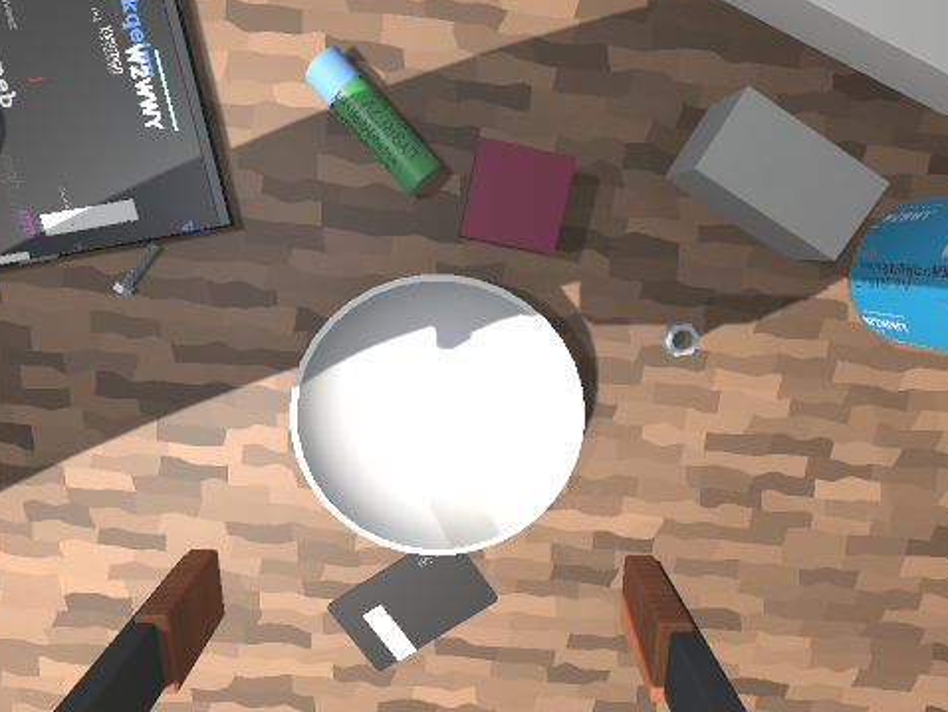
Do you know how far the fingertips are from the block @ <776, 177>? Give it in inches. 8.7 inches
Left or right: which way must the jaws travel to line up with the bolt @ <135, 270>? left
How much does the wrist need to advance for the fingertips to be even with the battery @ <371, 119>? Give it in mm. 129 millimetres
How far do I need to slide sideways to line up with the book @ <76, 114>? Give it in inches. 6.5 inches to the left
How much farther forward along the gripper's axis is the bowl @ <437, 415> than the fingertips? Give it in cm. 14.1 centimetres
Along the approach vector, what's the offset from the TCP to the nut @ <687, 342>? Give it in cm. 14.7 centimetres
